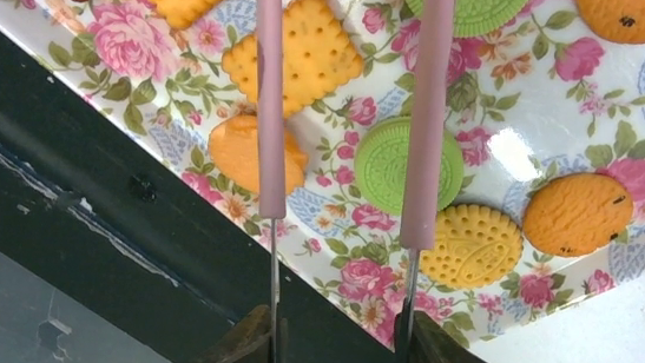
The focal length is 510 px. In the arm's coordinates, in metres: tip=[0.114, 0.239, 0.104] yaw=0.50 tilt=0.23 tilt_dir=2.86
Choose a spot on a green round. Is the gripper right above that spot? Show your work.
Green round: at (382, 152)
Going straight down, the gripper lands at: (373, 170)
Gap right in the picture ≈ 0.003 m
Gap up in the picture ≈ 0.008 m
Picture right, in the arm's axes = (cos(yaw), sin(yaw)) = (cos(0.50), sin(0.50)) = (0.878, 0.479)
Picture up, in the arm's axes = (-sin(yaw), cos(yaw)) = (-0.479, 0.878)
Move = gap right × picture right + gap up × picture up = 0.003 × (0.878, 0.479) + 0.008 × (-0.479, 0.878) = (-0.001, 0.008) m
Target = tip + move = (0.114, 0.239) + (-0.001, 0.008) = (0.113, 0.247) m
Length of the move = √((-0.001)² + 0.008²) = 0.008 m
Lined up (within 0.02 m)? 0.008 < 0.02, so yes
